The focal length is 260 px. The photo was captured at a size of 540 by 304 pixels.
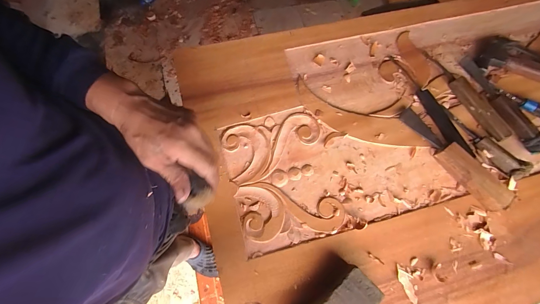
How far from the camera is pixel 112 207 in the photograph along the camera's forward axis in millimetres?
282

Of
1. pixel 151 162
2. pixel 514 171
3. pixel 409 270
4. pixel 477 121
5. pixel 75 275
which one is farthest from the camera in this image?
pixel 477 121

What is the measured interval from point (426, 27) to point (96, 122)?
2.140ft

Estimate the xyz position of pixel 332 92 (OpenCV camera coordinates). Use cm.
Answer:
(12.1, -11.6, 50.8)

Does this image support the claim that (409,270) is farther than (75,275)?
Yes

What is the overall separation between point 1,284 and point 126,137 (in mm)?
173

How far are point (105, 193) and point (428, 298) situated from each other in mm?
471

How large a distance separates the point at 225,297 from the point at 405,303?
10.68 inches

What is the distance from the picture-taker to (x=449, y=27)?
22.48 inches

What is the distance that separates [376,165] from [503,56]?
0.388m

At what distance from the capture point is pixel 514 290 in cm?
40.5

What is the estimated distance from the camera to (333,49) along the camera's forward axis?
536 millimetres

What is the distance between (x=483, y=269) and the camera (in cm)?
41.6

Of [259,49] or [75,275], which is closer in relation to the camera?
[75,275]

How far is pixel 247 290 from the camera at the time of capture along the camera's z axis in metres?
0.389

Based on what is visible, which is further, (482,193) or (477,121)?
(477,121)

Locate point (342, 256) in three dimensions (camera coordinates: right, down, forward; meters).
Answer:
(0.115, 0.165, 0.415)

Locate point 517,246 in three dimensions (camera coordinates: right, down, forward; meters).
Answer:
(0.405, 0.154, 0.429)

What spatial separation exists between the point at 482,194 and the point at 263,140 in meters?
0.374

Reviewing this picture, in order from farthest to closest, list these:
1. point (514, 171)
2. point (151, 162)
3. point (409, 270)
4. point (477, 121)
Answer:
point (477, 121), point (514, 171), point (409, 270), point (151, 162)

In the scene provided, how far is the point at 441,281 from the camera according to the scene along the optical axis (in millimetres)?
406

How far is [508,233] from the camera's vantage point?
17.15 inches

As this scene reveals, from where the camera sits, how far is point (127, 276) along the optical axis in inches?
12.85
